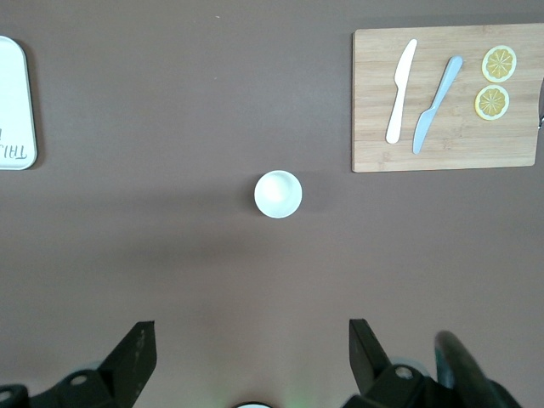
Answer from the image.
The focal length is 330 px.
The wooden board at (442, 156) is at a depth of fifty-nine centimetres.
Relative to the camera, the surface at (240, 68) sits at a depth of fifty-six centimetres.
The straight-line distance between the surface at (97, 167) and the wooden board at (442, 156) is sixty-two centimetres.
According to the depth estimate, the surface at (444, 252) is sixty-three centimetres from the camera.
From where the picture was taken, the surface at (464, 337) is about sixty-seven centimetres away.
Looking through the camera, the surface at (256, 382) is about sixty-seven centimetres away.
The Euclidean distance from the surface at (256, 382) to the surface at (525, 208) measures sixty-three centimetres.
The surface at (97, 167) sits fifty-nine centimetres from the camera.
